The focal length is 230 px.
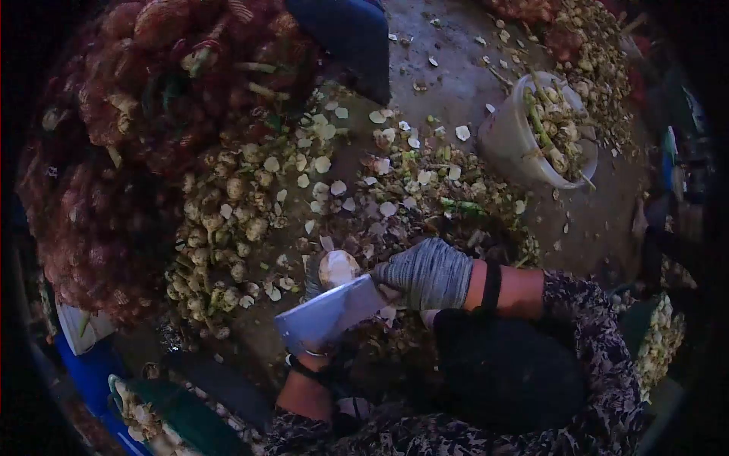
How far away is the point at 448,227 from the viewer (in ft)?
1.69

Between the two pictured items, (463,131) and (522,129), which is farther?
(463,131)

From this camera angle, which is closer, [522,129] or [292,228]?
[522,129]

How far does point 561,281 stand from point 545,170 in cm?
23.7

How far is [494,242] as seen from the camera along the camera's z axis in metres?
0.52

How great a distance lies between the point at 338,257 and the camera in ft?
0.99

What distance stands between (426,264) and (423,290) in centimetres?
3.2

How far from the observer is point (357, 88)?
1.817ft

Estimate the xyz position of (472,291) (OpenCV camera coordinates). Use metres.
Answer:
(0.132, 0.073, 0.264)

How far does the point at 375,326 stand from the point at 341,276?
1.105ft

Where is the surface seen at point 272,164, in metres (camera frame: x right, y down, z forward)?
(-0.229, -0.166, 0.522)

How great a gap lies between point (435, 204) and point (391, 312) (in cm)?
28.4

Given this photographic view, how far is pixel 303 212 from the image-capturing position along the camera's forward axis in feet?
1.90

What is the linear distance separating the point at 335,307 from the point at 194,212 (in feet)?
1.44

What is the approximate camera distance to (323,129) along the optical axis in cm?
55.5

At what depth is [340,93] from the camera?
55.3 cm

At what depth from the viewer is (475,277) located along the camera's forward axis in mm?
265

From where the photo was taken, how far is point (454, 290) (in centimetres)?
26.4

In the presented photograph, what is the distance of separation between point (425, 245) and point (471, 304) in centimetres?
9.7

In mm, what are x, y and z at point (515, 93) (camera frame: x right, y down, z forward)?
(293, -274, 328)
